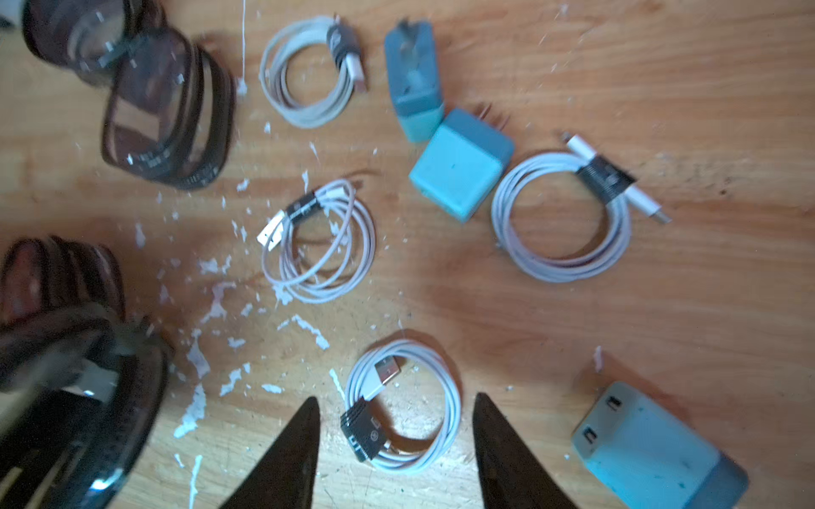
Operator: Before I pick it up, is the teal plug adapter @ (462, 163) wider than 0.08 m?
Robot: no
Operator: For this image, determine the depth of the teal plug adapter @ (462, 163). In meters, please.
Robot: 0.15 m
